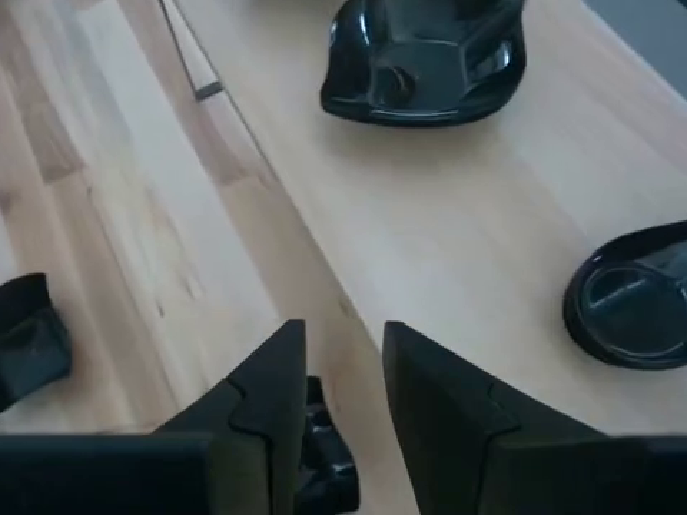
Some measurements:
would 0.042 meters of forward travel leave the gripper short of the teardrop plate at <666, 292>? yes
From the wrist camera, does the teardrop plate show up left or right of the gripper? right
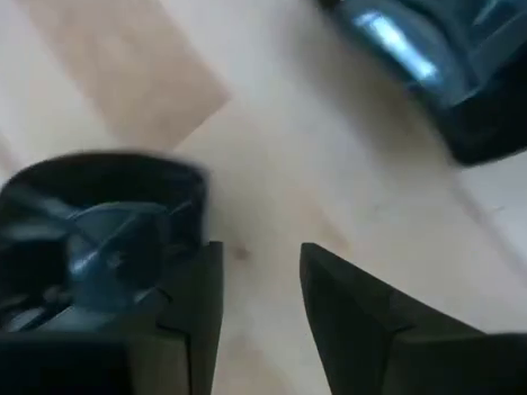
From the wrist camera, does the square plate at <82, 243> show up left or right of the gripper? left
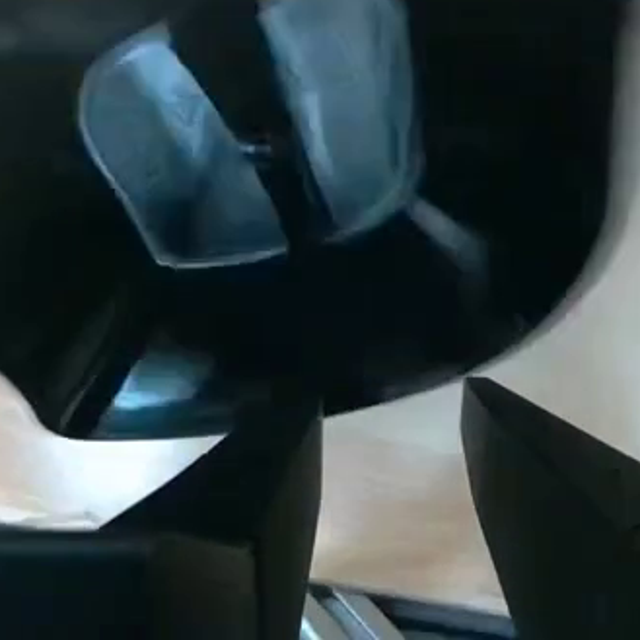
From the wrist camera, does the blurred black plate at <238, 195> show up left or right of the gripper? left
